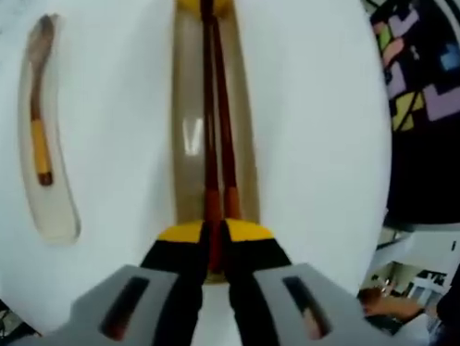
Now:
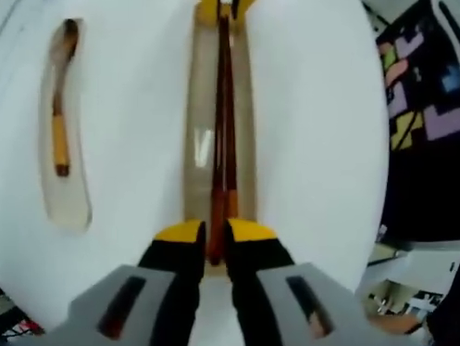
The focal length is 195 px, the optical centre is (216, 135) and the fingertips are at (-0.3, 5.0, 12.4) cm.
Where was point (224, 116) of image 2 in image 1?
[215, 106]
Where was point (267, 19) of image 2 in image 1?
[252, 2]
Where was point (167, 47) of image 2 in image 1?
[147, 35]
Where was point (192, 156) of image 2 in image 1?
[182, 153]
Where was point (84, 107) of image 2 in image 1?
[63, 107]
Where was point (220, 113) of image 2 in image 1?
[210, 104]
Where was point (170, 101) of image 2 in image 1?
[154, 93]
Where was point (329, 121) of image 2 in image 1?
[328, 106]
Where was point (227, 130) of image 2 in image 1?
[220, 120]
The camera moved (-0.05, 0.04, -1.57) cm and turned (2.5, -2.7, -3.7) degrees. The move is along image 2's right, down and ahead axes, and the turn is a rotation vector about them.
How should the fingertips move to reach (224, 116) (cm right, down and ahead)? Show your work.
Match in image 1: (215, 106)
Lens distortion: small
Corrected for the turn = (215, 106) rotated by (-2.5, 2.7, 3.7) degrees = (226, 115)
Parallax in x = 226 - 224 = 2 px, too small to triangulate
Estimated depth ≈ 15.3 cm
Right of the camera = (x - centre x) · depth / focal length = (224 - 216) · 15.3 / 195 = 0.6 cm
Down from the camera = (y - centre y) · depth / focal length = (116 - 135) · 15.3 / 195 = -1.5 cm
Offset = (right, down, depth) - fingertips = (0.6, -1.5, 15.3) - (-0.3, 5.0, 12.4) = (0.9, -6.5, 2.9) cm
If I closed now, would that point be between the fingertips? no
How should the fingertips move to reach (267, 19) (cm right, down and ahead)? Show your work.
Match in image 1: (252, 2)
Lens distortion: too large to triangulate
Estimated depth ≈ 19.1 cm
Right of the camera ≈ 5.9 cm
Down from the camera ≈ -13.5 cm
Offset = (right, down, depth) - fingertips = (5.9, -13.5, 19.1) - (-0.3, 5.0, 12.4) = (6.2, -18.5, 6.7) cm
If I closed now, would that point be between the fingertips? no
